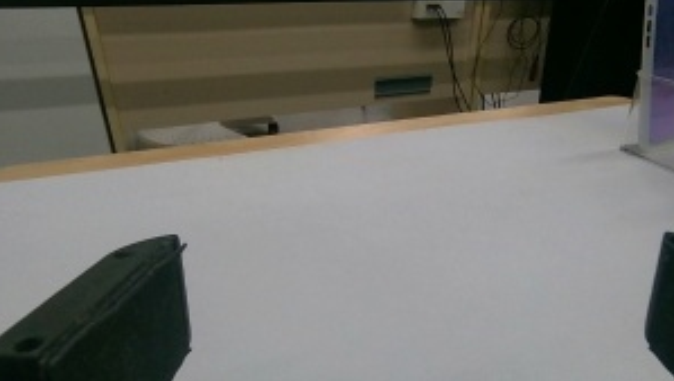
Question: What depth does the camera see the surface at column 526, row 91 at in m? Answer in JSON.
Answer: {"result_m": 1.82}

Question: delta depth the surface at column 530, row 52 vs the case @ column 672, row 59 in m? Answer in JSON.
Answer: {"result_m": 1.36}

Question: Camera distance of the surface at column 648, row 73 in m? Answer in JSON.
Answer: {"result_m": 0.42}

Question: The surface at column 251, row 258 — depth in m? Answer in JSON.
Answer: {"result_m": 0.29}

